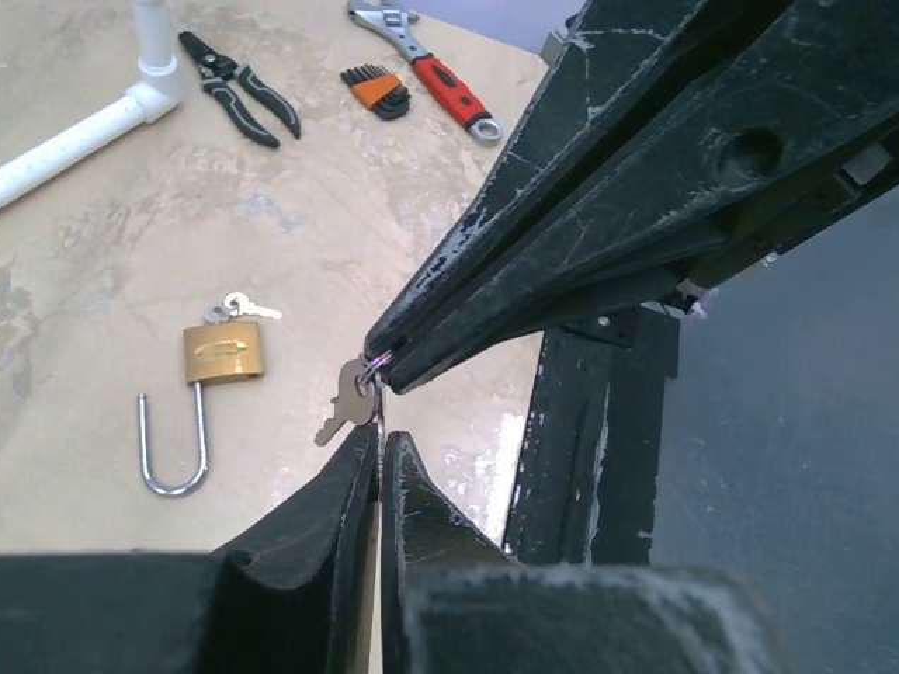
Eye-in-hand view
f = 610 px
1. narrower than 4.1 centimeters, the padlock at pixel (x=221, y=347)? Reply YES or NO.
NO
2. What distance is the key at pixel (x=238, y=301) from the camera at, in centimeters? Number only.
49.5
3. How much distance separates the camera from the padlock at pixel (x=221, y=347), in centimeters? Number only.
45.9
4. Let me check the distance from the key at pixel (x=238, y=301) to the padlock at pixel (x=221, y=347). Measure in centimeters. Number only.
5.2
